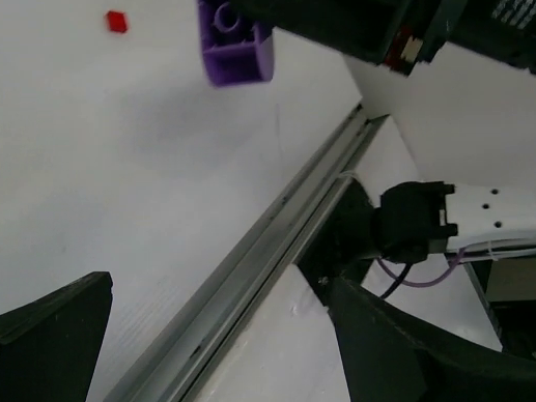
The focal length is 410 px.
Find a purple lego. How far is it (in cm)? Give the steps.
Position in the image: (236, 44)
Endpoints: (200, 38), (271, 32)
Apparent size = sqrt((271 - 200)^2 + (38 - 32)^2) = 71 px
Real size ≈ 3.8 cm
Distance = focal length * real size / apparent size = 410 * 3.8 / 71 = 21.9 cm
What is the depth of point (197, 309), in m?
0.394
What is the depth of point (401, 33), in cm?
18.0
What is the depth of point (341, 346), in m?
0.136
